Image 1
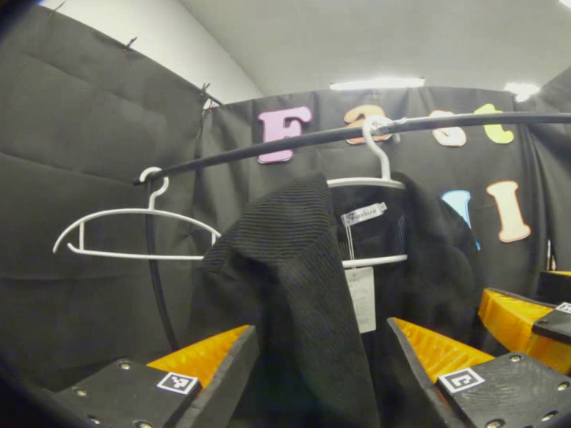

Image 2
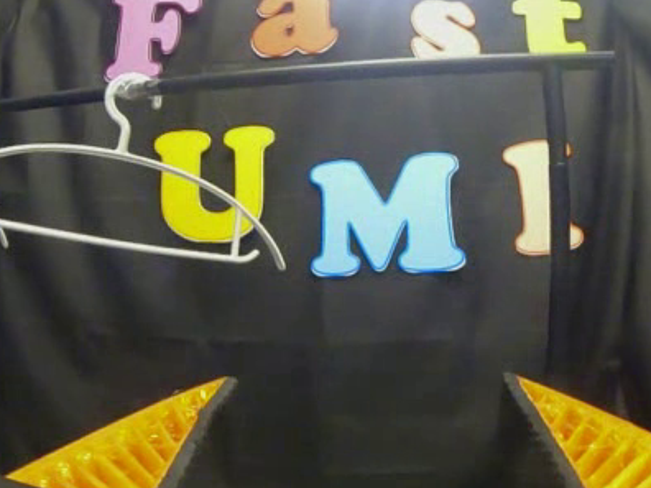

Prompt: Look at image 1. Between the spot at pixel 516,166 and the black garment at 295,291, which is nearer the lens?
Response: The black garment at 295,291

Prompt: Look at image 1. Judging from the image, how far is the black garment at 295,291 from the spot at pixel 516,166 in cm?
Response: 115.8 centimetres

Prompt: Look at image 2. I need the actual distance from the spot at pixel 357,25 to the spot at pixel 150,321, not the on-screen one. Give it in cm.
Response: 96.1 centimetres

